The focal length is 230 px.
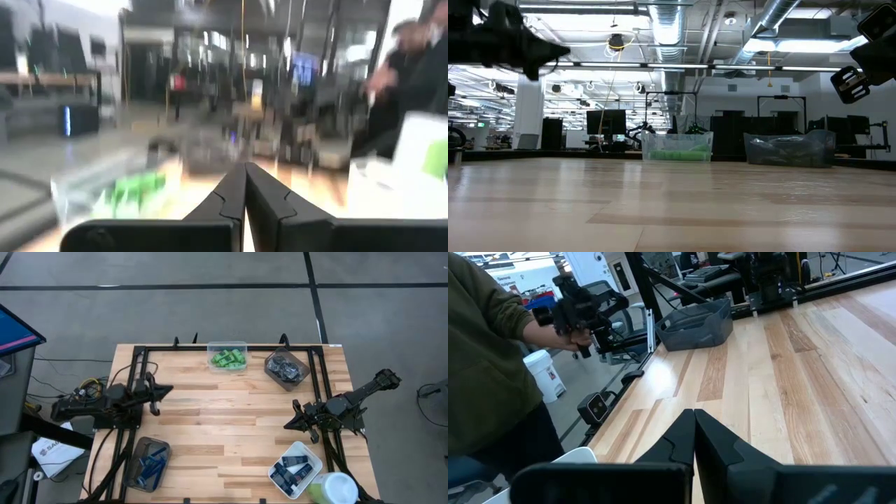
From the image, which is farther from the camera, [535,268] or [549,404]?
[535,268]

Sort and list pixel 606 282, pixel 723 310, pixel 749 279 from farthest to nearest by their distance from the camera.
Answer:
pixel 606 282 → pixel 749 279 → pixel 723 310

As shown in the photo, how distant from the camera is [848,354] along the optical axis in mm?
372

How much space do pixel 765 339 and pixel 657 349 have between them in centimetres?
32.3

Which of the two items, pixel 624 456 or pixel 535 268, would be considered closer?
pixel 624 456

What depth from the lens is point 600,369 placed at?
336.4 centimetres

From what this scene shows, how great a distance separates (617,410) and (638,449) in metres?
0.146

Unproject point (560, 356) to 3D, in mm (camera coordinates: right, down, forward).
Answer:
(-2017, -433, 4077)

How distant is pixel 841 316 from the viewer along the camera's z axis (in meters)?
0.495

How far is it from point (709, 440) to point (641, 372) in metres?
0.523

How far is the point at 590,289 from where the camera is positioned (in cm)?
210.2

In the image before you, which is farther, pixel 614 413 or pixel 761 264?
pixel 761 264

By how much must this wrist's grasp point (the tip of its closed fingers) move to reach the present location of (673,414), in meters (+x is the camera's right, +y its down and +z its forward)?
(-0.009, 0.042, 0.285)

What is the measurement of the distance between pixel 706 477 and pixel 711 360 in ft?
1.512

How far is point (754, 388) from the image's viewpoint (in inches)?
14.92

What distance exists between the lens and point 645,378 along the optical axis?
1.838 feet

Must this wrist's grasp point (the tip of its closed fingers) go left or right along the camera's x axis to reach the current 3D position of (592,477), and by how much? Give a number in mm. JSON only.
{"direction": "left", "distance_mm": 23}

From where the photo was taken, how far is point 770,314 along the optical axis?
651 mm

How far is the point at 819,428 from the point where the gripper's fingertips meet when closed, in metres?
0.235

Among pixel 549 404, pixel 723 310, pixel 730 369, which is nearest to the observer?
pixel 730 369

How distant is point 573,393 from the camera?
287.7cm

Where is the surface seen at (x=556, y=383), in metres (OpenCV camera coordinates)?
(-1.498, 0.043, 2.917)

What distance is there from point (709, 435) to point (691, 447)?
0.034 feet

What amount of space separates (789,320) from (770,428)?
1.278 ft

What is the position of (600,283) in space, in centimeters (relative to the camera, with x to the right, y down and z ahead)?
(-68.9, -92.9, 218.4)

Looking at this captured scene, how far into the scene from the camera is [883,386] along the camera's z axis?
0.291 metres

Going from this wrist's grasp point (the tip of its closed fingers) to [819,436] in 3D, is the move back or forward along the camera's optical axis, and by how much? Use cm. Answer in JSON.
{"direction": "forward", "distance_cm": 15.2}
